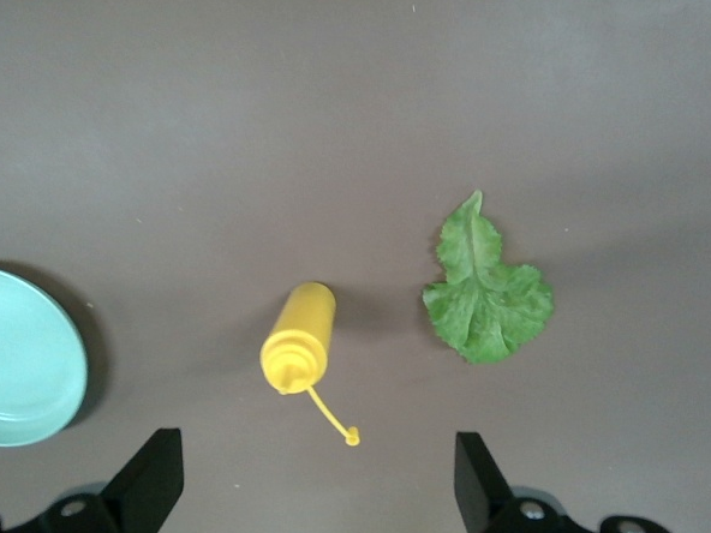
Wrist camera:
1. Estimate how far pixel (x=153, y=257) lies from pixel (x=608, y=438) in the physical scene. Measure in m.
0.52 m.
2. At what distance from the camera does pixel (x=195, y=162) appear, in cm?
43 cm.
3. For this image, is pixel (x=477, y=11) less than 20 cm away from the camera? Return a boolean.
False
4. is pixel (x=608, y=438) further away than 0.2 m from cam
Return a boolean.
True
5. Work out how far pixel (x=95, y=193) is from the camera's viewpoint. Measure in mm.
441 mm.
